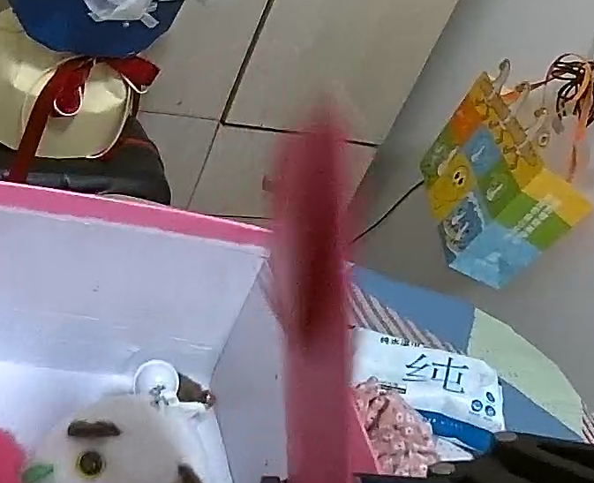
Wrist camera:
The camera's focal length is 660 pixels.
Input: Which is farther away in this picture, pixel (2, 448) or pixel (115, 33)?
[A] pixel (115, 33)
[B] pixel (2, 448)
Output: [A] pixel (115, 33)
Input: Guess how far pixel (83, 50) is from the lens.
[A] 640 millimetres
[B] 337 millimetres
Output: [A] 640 millimetres
Input: Next: depth of pixel (420, 465) minus depth of pixel (87, 416).
[A] 50 millimetres
[B] 71 millimetres
[C] 99 millimetres
Output: [C] 99 millimetres
